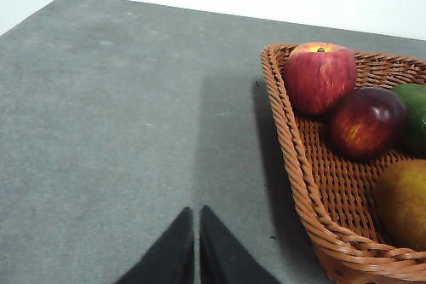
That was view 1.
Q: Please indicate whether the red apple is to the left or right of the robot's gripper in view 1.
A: right
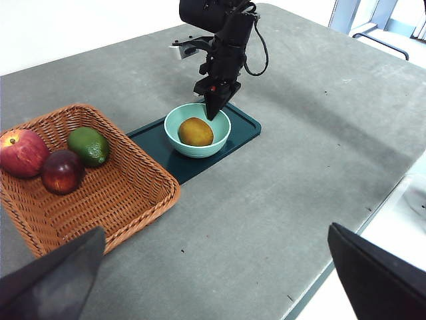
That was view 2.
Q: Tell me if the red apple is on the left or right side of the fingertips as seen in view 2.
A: left
